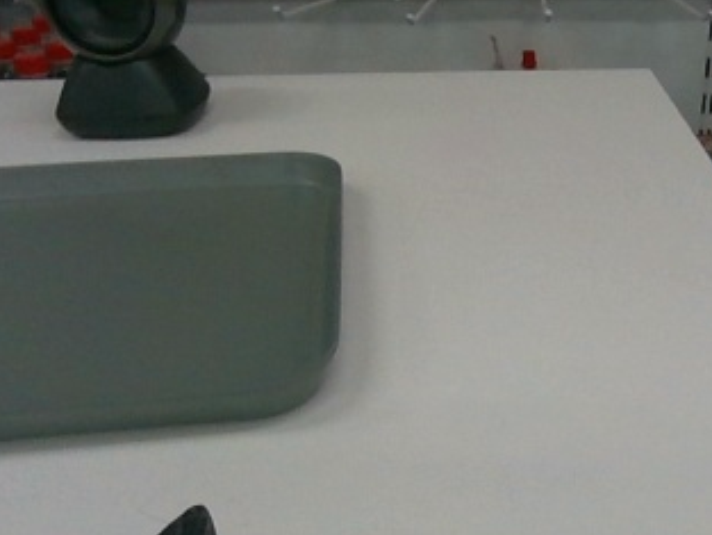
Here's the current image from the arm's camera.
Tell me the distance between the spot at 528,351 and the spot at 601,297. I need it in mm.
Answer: 63 millimeters
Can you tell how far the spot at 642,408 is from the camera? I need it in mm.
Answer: 343 millimeters
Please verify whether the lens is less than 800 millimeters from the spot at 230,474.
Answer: Yes
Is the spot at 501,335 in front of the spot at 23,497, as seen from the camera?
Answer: No
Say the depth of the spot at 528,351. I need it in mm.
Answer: 387 millimeters
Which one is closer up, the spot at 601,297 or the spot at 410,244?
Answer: The spot at 601,297
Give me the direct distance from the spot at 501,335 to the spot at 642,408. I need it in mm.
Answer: 78 millimeters
